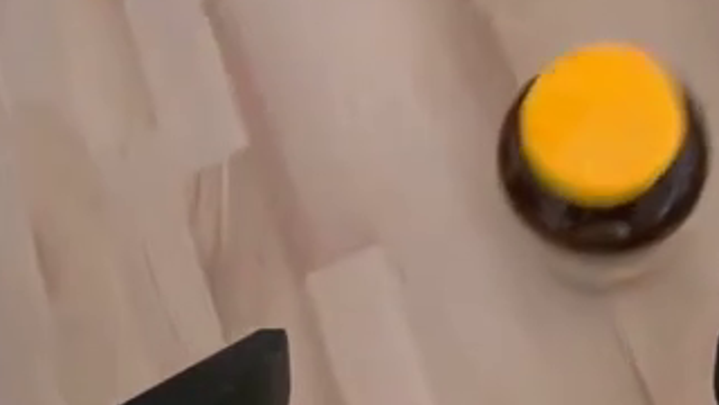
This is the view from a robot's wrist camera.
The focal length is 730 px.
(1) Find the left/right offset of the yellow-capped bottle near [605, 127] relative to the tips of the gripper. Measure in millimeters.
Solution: Right 38 mm
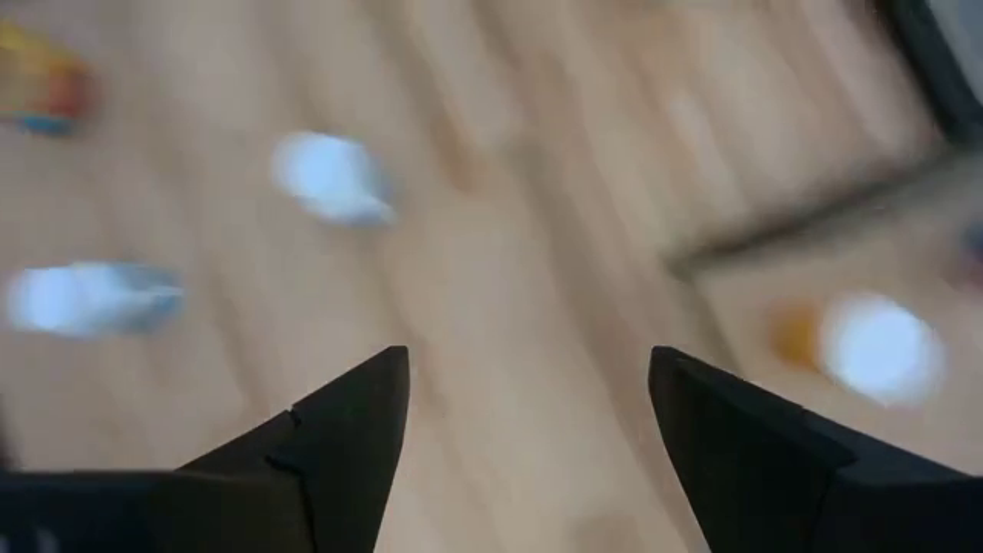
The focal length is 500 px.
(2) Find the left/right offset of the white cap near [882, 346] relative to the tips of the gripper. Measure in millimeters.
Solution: Right 173 mm
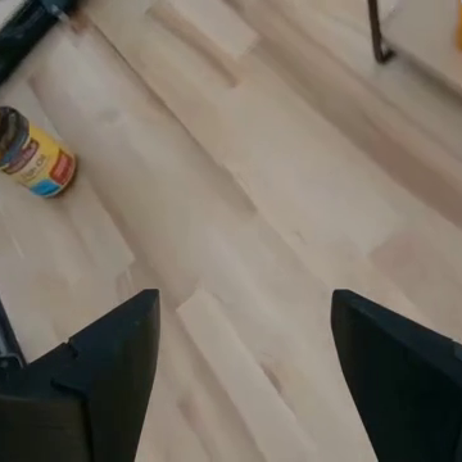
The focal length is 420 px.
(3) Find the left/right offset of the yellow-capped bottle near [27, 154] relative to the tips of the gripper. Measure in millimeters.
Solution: Left 225 mm
